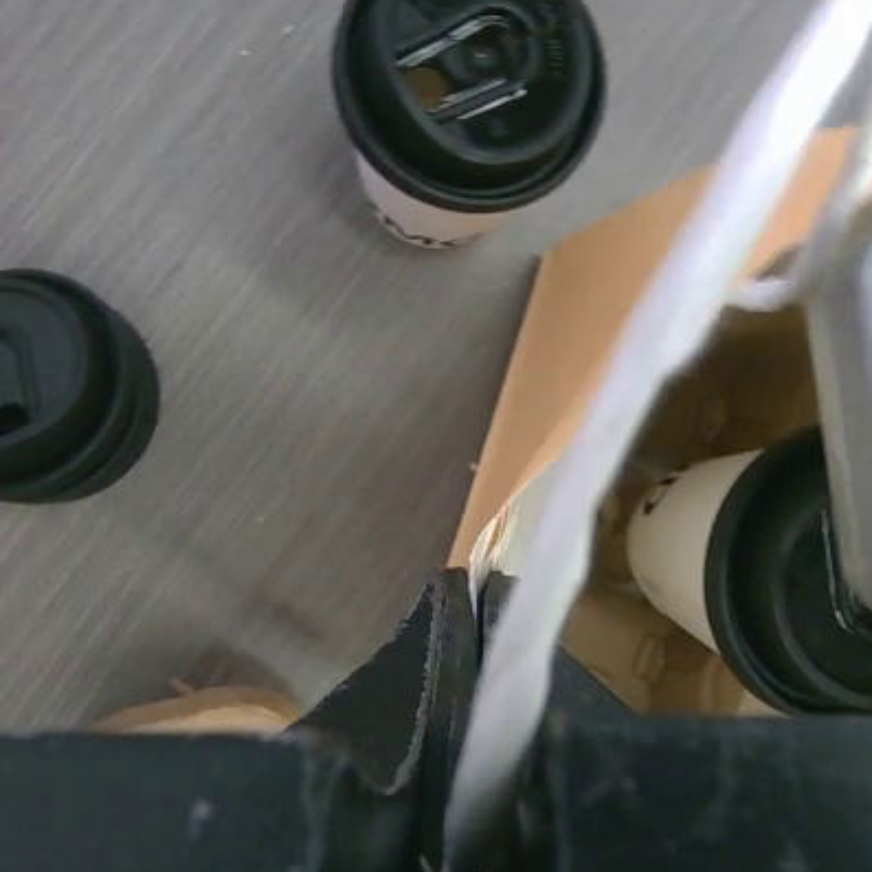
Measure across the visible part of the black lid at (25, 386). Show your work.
True size: about 8.5 cm
Opposite edges: (25, 271), (25, 501)
Apparent size = 501 - 271 = 230 px
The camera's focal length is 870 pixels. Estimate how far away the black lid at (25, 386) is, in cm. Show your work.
Distance from the camera = focal length * true size / apparent size = 870 * 8.5 / 230 = 32.2 cm
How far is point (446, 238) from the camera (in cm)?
34.9
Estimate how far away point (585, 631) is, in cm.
37.6
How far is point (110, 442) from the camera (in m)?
0.32
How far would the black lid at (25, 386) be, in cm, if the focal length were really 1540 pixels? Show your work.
Distance from the camera = focal length * true size / apparent size = 1540 * 8.5 / 230 = 56.9 cm
